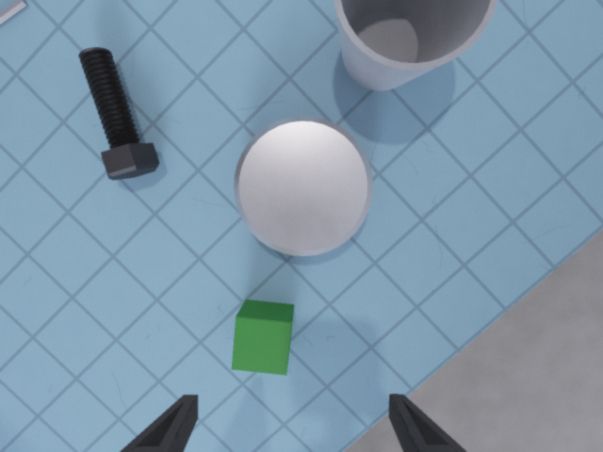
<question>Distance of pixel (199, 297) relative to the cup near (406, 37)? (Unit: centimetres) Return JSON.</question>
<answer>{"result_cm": 22.6}</answer>
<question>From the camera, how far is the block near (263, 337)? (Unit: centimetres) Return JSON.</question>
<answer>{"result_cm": 22.4}</answer>
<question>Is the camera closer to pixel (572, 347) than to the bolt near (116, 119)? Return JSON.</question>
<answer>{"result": false}</answer>
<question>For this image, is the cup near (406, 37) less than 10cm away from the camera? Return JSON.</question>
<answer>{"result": false}</answer>
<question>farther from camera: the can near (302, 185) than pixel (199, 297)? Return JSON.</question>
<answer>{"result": false}</answer>
